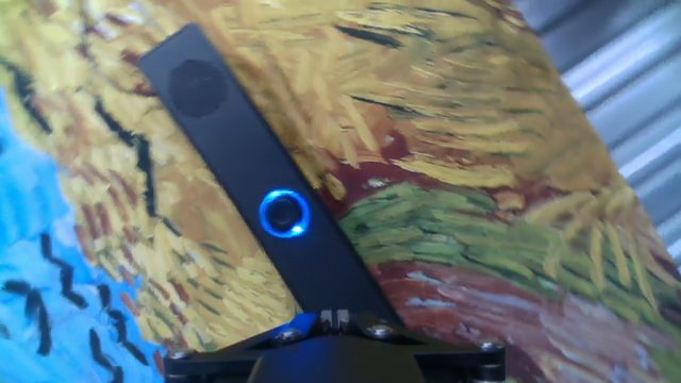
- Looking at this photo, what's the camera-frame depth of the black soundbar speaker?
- It's roughly 35.8 cm from the lens.
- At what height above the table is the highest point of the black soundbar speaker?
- Its top is 5.7 cm up.
